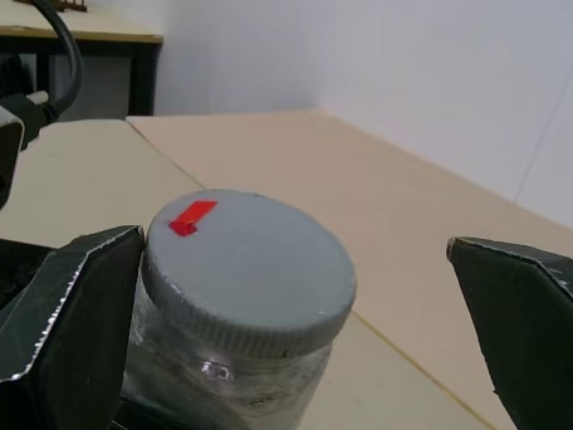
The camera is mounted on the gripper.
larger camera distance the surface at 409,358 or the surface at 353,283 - the surface at 409,358
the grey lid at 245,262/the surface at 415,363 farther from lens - the surface at 415,363
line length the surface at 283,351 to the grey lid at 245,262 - 0.02 m
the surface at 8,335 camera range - 0.06 m
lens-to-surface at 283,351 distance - 0.09 m
